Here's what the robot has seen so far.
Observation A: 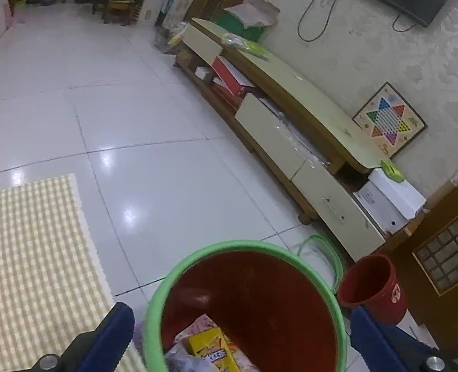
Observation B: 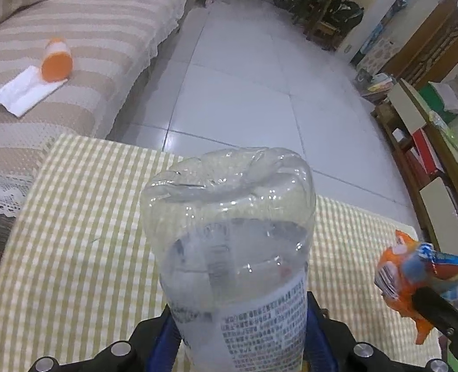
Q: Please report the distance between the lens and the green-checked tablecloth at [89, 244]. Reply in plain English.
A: Looks like 20.2 cm.
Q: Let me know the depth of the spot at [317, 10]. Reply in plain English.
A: The spot at [317, 10] sits about 239.7 cm away.
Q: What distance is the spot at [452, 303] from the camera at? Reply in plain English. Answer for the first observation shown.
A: The camera is 87.9 cm from the spot at [452, 303].
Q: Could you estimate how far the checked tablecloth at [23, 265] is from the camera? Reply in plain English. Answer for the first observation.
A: Depth: 21.7 cm.
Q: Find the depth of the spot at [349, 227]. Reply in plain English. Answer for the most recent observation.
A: Its depth is about 32.4 cm.
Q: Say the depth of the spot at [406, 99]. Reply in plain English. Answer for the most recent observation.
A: Looks like 149.5 cm.
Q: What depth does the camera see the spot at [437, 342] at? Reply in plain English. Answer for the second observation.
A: The camera is 26.1 cm from the spot at [437, 342].
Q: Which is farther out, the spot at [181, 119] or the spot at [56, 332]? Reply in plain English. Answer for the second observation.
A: Probably the spot at [181, 119].
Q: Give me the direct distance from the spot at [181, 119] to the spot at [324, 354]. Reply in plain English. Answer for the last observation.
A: roughly 103.5 cm
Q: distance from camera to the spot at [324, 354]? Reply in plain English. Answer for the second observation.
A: Roughly 7.0 cm.
